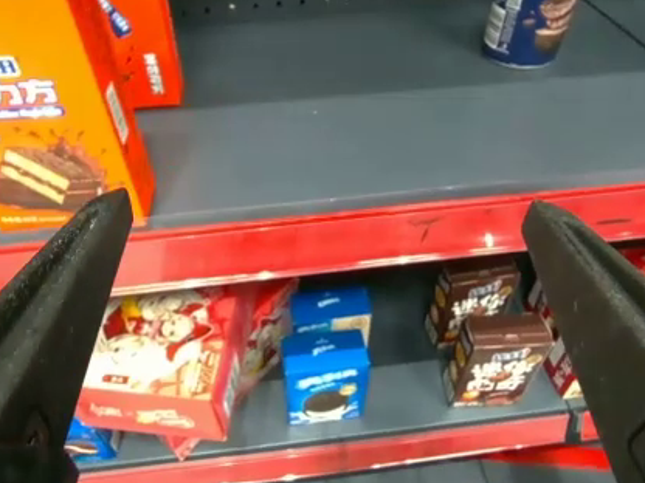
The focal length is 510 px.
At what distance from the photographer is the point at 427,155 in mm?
355

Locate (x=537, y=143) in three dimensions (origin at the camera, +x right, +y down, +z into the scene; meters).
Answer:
(0.150, -0.069, 0.368)

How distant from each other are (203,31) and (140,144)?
0.202m

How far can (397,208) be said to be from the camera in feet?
1.061

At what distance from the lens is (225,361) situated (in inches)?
16.16

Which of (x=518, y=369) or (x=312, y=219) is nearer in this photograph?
(x=312, y=219)

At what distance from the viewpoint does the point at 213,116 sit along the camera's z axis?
0.375 metres

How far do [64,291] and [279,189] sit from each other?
0.796 ft

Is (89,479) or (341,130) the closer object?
(341,130)

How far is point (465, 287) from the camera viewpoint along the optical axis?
0.602 m

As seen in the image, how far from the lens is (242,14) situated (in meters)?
0.477

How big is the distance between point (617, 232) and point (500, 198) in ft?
0.287

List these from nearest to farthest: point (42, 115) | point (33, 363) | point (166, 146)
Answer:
point (33, 363) → point (42, 115) → point (166, 146)

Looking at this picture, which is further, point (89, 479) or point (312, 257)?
point (89, 479)

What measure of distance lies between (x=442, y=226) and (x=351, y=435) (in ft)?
1.221

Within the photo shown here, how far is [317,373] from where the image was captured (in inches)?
21.16

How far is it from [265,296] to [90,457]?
11.14 inches

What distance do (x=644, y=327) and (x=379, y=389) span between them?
1.914ft

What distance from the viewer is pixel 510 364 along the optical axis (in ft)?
1.948

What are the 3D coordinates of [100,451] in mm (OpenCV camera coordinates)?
(-252, 238, 557)

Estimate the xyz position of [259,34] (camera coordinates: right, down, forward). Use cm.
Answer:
(-5.7, -18.6, 45.3)

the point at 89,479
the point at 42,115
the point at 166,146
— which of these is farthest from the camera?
the point at 89,479

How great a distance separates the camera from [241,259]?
31.2 cm
